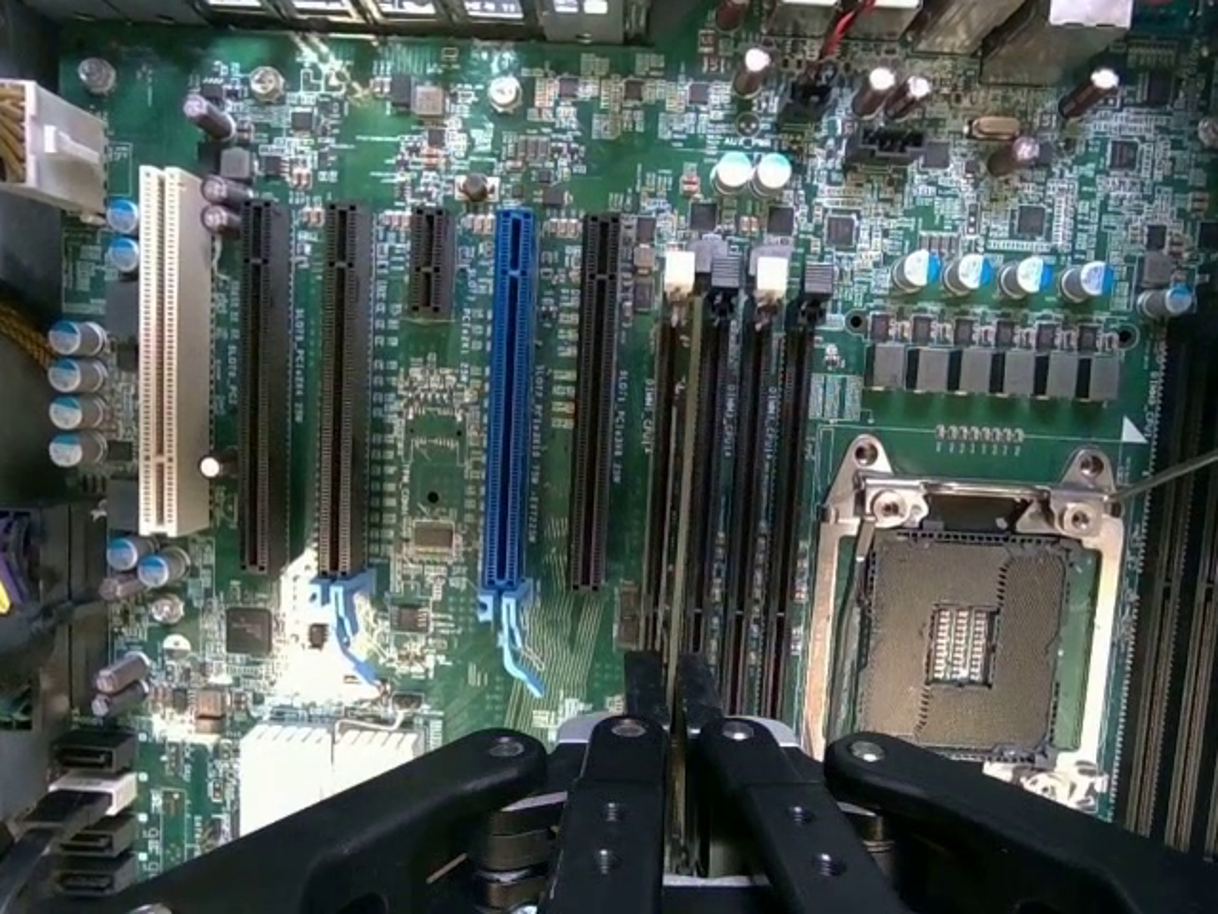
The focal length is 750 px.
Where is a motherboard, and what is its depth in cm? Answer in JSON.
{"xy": [733, 343], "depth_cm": 18.4}
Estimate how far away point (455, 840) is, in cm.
9.2
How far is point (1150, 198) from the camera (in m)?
0.181
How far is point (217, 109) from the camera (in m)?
0.179
